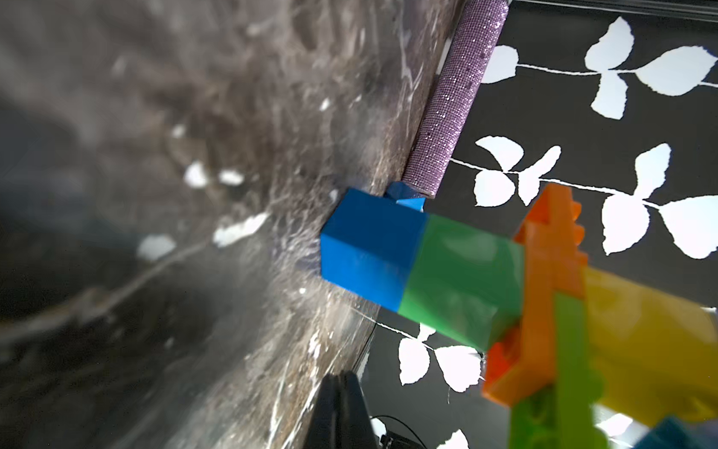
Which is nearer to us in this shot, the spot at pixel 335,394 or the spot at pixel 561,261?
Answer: The spot at pixel 335,394, it seems.
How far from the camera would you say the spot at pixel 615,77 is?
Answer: I'd say 58.4 cm.
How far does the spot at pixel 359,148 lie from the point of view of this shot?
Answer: 13.4 cm.
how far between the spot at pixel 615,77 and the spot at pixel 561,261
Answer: approx 67.6 cm
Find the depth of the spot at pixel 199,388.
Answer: That's 7.1 cm.
